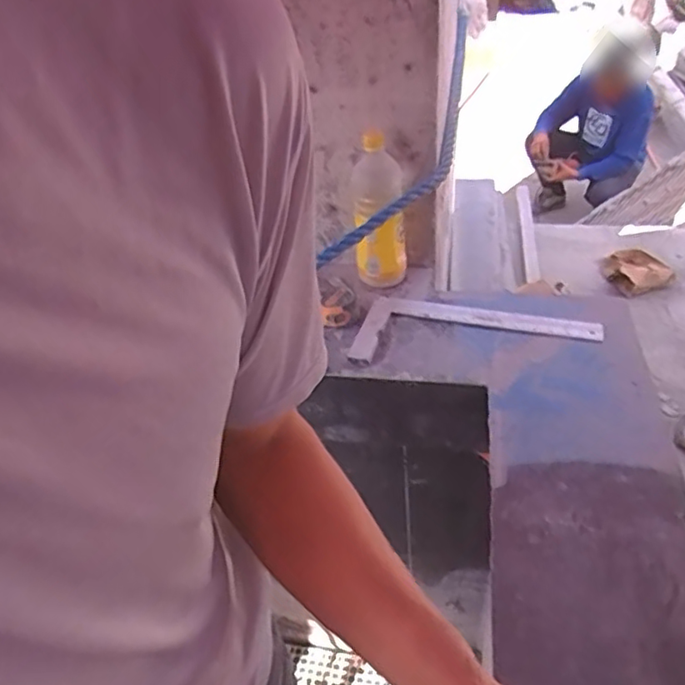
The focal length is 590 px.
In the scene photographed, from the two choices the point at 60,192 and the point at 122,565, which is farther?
the point at 122,565

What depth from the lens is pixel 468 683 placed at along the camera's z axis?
35.2cm

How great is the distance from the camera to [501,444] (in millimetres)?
756

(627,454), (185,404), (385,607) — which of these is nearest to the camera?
(185,404)

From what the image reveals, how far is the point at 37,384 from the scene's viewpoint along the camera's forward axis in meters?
0.180

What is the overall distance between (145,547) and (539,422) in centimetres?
63.9

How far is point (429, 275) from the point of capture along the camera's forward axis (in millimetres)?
1093

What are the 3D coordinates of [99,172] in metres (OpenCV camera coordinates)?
(-0.073, -0.051, 0.179)

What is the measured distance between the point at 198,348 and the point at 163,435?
0.035m

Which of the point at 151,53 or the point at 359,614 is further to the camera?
the point at 359,614

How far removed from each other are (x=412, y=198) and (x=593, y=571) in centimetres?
59.3

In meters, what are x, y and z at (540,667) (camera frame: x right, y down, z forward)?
(0.179, 0.294, 0.537)

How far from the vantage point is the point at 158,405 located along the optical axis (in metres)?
0.216

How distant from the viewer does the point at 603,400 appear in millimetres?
803

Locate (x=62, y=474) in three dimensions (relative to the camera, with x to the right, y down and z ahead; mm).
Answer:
(-94, 44, 199)

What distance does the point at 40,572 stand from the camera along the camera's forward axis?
21.2cm

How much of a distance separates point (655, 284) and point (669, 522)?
122.8cm

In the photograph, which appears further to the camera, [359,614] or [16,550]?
[359,614]

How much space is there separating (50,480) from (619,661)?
0.541 meters

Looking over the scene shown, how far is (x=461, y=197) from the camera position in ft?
7.638

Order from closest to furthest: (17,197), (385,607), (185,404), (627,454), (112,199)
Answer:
(17,197), (112,199), (185,404), (385,607), (627,454)

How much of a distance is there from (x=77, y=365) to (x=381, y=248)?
0.857m

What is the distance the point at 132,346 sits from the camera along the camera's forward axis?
19.9cm
